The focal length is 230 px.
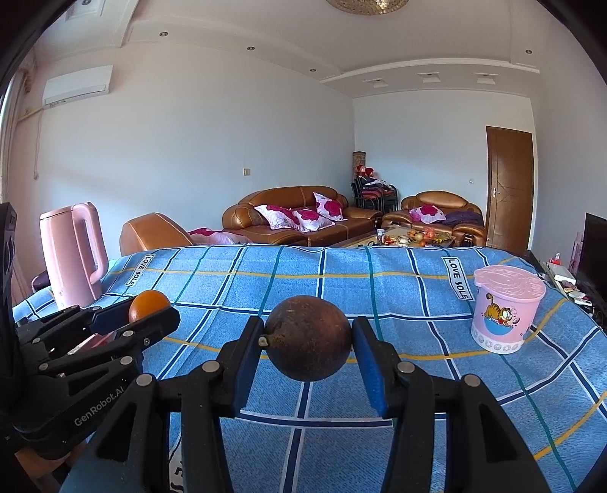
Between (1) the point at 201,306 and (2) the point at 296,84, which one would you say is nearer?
(1) the point at 201,306

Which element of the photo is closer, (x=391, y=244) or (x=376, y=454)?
(x=376, y=454)

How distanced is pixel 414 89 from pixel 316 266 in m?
4.501

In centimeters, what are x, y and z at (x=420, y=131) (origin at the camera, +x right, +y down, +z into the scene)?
(200.3, -228.1, 326.0)

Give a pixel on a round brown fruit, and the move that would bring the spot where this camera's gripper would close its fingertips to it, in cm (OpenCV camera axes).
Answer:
[308,338], offset (0.0, -0.2, -2.7)

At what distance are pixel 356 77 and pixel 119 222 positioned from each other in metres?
3.935

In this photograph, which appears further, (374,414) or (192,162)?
(192,162)

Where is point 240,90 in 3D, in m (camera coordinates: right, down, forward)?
(-0.834, -2.165, 2.284)

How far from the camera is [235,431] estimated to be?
0.479 ft

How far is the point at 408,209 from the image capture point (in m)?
3.369

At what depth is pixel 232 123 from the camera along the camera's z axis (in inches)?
92.67

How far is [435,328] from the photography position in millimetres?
263

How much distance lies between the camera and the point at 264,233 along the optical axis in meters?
2.111

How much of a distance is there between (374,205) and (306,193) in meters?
1.232

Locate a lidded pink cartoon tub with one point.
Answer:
(507, 307)

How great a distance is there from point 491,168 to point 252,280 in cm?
415.0

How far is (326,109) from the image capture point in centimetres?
341.9

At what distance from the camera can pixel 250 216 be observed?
239.4 centimetres

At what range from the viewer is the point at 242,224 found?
7.710 feet
